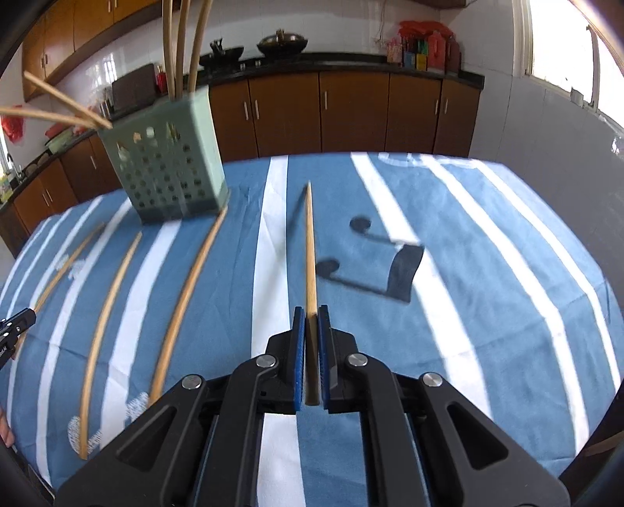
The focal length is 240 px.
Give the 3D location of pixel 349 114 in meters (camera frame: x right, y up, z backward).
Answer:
(0.221, 0.808, -1.230)

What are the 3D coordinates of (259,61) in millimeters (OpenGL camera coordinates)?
(-311, 1146, -1072)

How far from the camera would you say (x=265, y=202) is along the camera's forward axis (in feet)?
0.924

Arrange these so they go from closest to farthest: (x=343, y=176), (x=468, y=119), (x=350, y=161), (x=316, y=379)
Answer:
(x=316, y=379)
(x=343, y=176)
(x=350, y=161)
(x=468, y=119)

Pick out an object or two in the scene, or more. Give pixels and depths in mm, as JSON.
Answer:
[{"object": "green perforated utensil holder", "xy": [168, 164], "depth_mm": 215}]

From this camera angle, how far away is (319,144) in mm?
1349

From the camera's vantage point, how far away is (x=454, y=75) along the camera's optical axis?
1.178 meters

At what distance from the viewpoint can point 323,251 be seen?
0.220 meters

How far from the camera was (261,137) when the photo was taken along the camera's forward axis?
126.2 centimetres

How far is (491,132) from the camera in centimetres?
115.3

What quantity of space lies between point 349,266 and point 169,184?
21.7 centimetres

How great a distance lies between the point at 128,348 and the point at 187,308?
0.227 feet

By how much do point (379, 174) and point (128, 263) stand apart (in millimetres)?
350

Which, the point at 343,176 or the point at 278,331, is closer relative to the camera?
the point at 278,331

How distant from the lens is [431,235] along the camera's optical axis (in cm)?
23.1

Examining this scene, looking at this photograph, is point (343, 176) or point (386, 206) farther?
point (343, 176)

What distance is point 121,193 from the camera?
34.6cm

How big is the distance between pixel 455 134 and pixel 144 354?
190.7 centimetres
